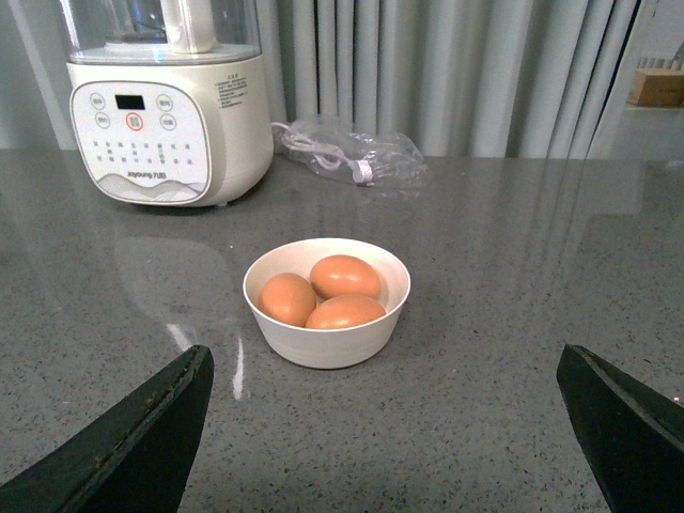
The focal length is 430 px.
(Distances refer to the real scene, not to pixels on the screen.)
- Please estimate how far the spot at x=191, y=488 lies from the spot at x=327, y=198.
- 39.6 centimeters
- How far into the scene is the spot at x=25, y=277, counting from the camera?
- 39.2 centimeters
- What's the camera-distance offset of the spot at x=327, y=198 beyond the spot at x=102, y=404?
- 29.1 centimeters
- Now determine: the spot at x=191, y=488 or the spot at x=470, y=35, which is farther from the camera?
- The spot at x=470, y=35
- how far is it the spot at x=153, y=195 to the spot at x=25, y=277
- 14.8 centimeters
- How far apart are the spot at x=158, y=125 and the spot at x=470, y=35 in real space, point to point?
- 47.5 centimeters
